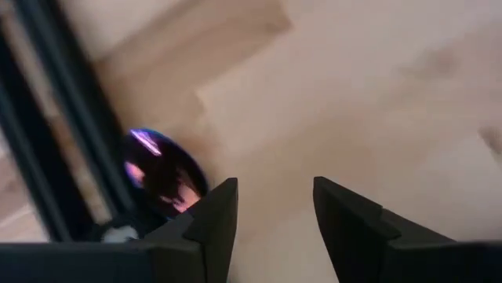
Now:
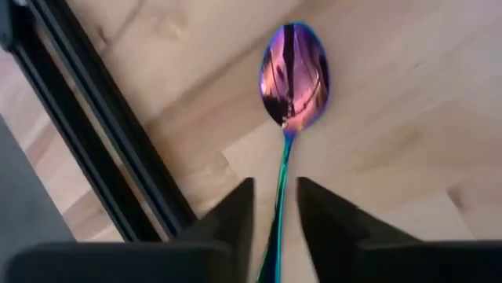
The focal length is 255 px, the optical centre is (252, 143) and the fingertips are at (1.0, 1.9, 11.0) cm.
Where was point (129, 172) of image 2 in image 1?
[69, 126]
